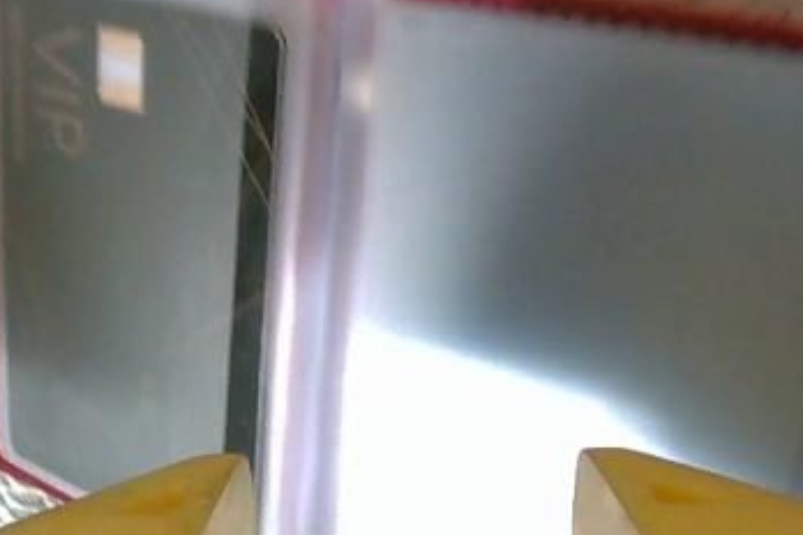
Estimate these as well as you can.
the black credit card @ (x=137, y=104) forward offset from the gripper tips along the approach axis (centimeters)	5.0
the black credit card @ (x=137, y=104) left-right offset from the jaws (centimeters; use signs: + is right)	-3.9
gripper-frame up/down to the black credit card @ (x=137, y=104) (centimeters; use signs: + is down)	-2.3
